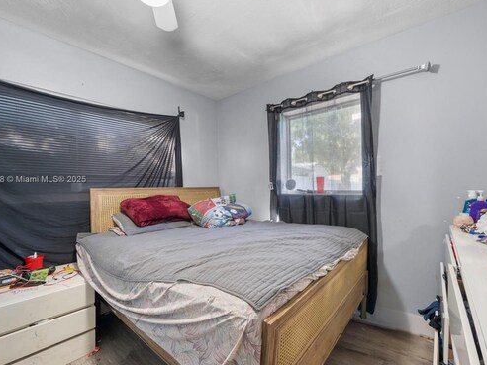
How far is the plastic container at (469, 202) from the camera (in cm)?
151.7
